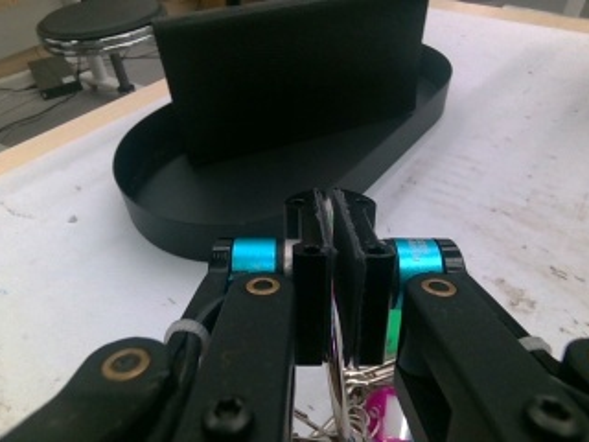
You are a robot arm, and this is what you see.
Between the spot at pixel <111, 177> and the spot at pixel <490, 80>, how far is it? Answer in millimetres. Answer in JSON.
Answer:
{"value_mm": 341}
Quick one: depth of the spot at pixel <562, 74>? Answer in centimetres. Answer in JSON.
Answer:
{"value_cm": 37.4}
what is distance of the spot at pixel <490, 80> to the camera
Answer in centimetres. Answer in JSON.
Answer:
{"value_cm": 37.2}
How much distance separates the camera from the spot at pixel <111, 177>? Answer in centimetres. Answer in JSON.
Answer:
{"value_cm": 28.5}
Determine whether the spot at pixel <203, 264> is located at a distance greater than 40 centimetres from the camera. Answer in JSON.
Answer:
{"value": false}
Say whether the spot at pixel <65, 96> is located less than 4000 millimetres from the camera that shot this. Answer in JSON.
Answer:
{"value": true}
